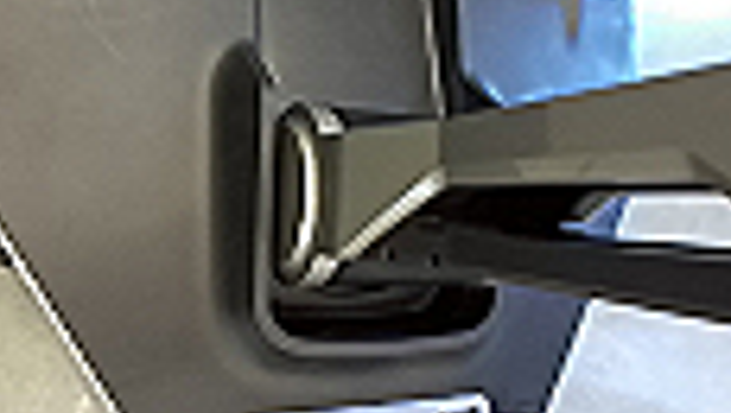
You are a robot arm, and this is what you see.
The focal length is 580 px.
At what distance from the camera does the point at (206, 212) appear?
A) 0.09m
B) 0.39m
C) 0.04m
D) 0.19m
B

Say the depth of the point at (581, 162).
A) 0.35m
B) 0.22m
B

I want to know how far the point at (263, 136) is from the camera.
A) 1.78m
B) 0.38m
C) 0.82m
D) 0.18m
B

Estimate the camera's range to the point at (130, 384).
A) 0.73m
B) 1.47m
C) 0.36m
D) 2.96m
C

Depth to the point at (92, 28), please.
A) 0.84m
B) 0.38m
B

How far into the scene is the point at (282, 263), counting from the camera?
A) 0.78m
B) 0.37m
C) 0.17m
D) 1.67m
B

